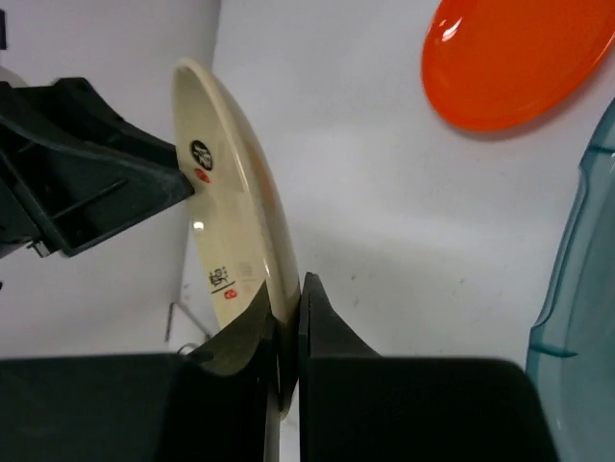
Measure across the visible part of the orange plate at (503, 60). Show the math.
Actual size ≈ 13.6 cm
Edges: (422, 64), (597, 64)
Apparent size = 597 − 422 = 175 px
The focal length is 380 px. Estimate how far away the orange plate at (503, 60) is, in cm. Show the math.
Depth = focal length × actual size / apparent size = 380 × 13.6 / 175 = 29.5 cm
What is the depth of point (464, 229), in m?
0.312
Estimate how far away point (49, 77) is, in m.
0.689
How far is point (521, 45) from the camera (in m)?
0.280
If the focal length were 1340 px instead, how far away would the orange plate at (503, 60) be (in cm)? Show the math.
Depth = focal length × actual size / apparent size = 1340 × 13.6 / 175 = 104.1 cm
